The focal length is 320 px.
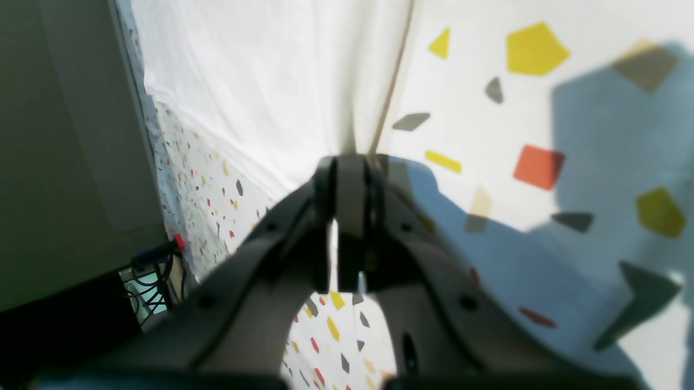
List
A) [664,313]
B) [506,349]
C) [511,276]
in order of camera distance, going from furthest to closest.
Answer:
[511,276] > [664,313] > [506,349]

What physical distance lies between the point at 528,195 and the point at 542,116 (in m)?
0.023

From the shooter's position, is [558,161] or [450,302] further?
[558,161]

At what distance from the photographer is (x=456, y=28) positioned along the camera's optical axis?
9.6 centimetres

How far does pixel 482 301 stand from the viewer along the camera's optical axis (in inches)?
2.60

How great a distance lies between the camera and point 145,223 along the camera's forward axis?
732 mm

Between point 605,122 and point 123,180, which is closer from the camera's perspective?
point 605,122

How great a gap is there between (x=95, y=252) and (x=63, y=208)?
0.118 m

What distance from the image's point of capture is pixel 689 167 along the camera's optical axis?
6.7 cm

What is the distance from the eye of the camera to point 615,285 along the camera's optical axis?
0.083m

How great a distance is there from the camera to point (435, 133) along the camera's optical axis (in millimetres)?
112

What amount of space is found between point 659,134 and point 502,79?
0.123 feet

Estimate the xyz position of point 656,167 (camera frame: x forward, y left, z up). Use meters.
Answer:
(0.071, -0.069, 0.006)

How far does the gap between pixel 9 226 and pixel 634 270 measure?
82.2cm

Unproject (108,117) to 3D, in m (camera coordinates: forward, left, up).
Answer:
(0.610, 0.458, 0.149)

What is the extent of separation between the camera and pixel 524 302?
0.335 feet

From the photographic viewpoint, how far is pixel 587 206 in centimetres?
8.3

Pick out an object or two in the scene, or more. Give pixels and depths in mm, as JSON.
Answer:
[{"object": "grey panel", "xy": [51, 135], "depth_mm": 557}]
